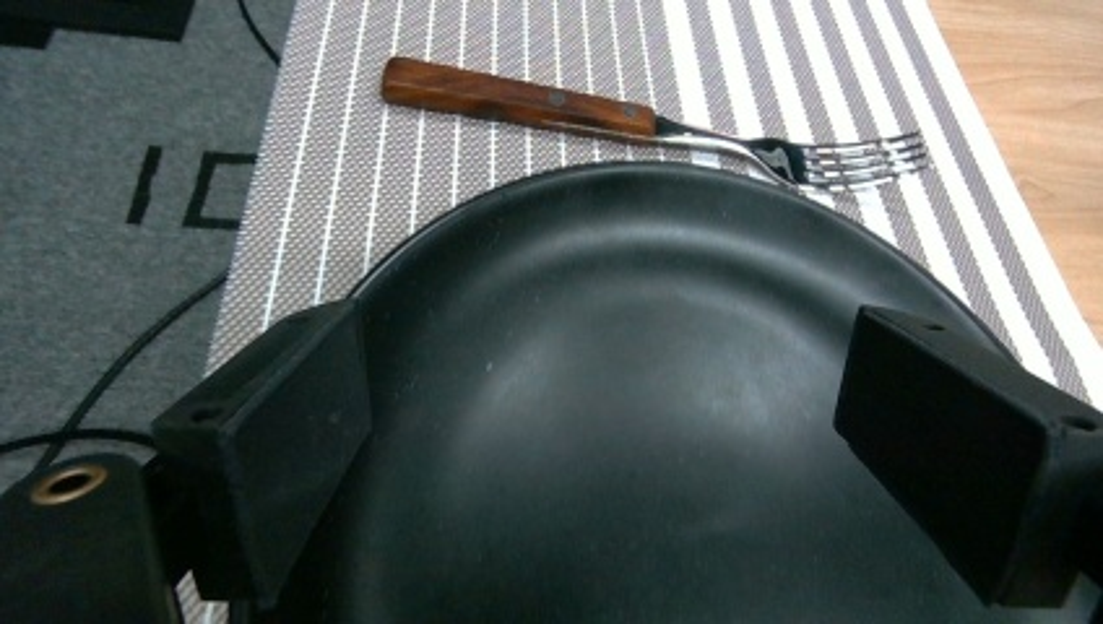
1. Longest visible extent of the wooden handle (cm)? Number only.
9.9
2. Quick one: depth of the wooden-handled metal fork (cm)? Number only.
22.6
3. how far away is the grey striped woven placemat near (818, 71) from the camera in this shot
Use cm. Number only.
25.2
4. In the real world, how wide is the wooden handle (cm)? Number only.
1.5
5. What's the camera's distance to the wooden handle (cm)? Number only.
19.9
